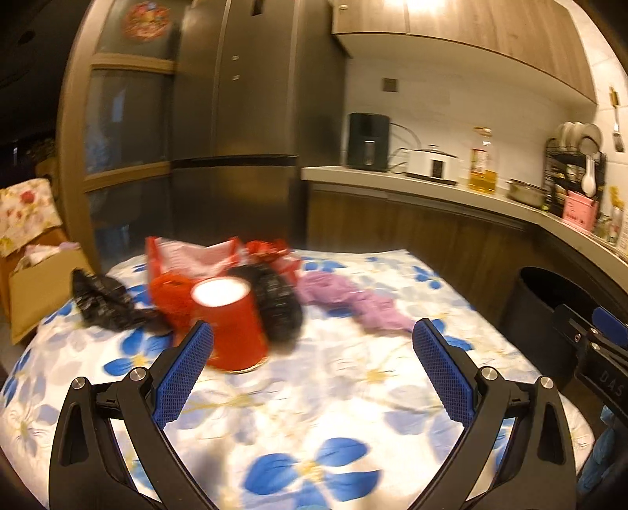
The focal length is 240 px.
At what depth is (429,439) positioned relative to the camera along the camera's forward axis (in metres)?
0.154

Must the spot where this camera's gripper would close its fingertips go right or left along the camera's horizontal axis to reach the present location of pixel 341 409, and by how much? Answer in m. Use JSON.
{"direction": "right", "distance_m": 0.027}

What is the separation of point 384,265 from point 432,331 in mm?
453

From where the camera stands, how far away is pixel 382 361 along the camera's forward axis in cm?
24.5

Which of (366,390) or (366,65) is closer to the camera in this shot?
(366,390)

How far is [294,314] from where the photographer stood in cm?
24.1

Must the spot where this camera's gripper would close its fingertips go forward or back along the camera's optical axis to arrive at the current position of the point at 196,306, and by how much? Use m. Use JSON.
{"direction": "forward", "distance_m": 0.059}

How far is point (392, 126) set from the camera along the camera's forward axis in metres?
1.216

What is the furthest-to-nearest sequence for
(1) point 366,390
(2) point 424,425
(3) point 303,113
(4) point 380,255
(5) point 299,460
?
(3) point 303,113 > (4) point 380,255 > (1) point 366,390 > (2) point 424,425 > (5) point 299,460

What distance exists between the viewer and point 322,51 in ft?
2.703

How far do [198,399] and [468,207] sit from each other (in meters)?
0.954

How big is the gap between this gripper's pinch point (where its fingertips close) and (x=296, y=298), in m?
0.116

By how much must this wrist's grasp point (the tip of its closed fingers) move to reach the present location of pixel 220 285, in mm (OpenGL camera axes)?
(-87, 8, -86)

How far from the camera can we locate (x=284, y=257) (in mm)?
342

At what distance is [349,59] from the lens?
113.7 cm

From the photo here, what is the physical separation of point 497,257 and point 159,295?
1.050 metres

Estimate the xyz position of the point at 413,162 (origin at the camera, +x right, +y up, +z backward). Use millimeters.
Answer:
(479, 449, -1021)

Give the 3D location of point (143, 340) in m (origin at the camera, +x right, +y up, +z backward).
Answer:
(-0.201, -0.100, -0.224)

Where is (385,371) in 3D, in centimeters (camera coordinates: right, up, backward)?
(7.8, -12.4, -23.3)

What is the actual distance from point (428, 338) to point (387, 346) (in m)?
0.191

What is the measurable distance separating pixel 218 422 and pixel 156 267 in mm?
233

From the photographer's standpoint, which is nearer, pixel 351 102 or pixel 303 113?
pixel 303 113

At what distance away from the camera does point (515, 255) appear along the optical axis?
0.728 m

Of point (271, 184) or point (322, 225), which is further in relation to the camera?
point (322, 225)

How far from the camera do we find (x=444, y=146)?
45.08 inches

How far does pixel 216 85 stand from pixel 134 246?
0.910 meters

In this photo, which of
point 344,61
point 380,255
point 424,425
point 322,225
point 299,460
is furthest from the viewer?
point 344,61
